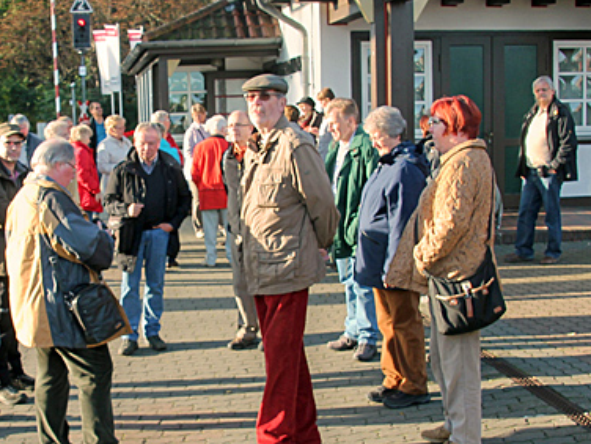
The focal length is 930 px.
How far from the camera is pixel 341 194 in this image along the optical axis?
673 centimetres

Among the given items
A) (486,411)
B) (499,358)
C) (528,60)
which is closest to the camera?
(486,411)

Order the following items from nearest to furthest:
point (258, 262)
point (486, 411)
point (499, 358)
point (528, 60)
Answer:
point (258, 262) < point (486, 411) < point (499, 358) < point (528, 60)

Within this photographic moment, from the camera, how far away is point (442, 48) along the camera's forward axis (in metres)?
13.9

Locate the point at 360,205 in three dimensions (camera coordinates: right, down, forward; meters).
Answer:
(0.42, -0.11, 6.19)

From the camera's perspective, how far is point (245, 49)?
16.1m

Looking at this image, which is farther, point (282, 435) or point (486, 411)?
point (486, 411)

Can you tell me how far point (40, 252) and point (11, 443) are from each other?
141 centimetres

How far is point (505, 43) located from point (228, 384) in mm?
9440

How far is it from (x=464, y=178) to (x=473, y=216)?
200 mm

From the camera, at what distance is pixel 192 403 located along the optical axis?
19.6ft

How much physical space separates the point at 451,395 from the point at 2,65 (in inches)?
1872

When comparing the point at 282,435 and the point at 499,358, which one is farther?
the point at 499,358

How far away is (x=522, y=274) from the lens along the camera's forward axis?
33.2ft

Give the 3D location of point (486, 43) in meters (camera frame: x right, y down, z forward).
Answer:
(2.79, -2.63, 14.16)

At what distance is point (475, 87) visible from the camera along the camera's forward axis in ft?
46.4

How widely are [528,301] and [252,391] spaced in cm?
356

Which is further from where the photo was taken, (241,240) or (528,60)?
(528,60)

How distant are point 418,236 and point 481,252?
0.41 m

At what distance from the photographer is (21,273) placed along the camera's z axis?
4688 millimetres

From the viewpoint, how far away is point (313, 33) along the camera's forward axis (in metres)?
14.0

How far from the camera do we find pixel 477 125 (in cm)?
490

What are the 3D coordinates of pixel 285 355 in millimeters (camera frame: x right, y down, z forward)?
(-54, 680, 4747)
